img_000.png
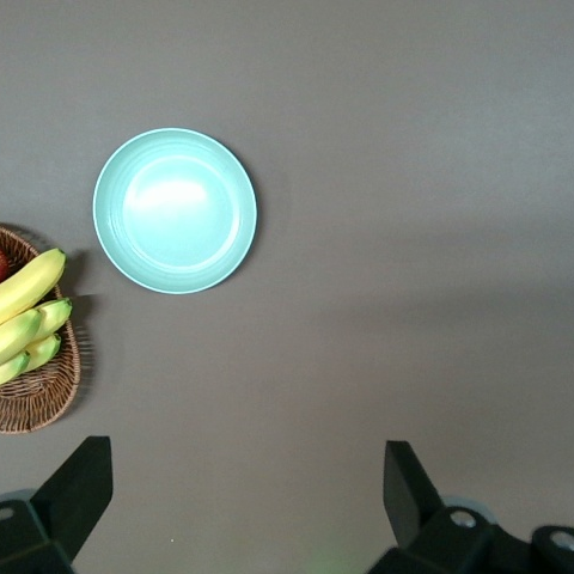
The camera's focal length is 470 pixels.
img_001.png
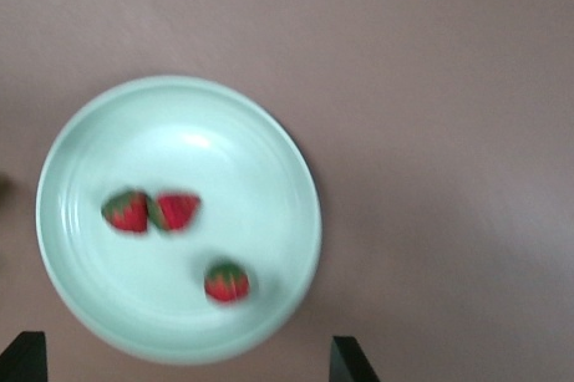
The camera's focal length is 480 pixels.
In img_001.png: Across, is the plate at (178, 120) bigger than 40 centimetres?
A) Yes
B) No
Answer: B
